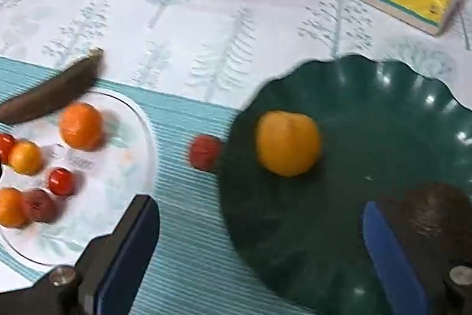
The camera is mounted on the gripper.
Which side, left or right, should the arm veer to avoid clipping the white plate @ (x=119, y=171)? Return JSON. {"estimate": "right"}
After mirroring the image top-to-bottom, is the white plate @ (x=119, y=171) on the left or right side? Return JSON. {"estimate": "left"}
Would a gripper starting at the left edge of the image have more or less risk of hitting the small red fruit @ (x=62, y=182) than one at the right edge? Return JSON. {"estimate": "more"}
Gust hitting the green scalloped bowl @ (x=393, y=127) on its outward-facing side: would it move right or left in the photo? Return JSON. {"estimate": "left"}
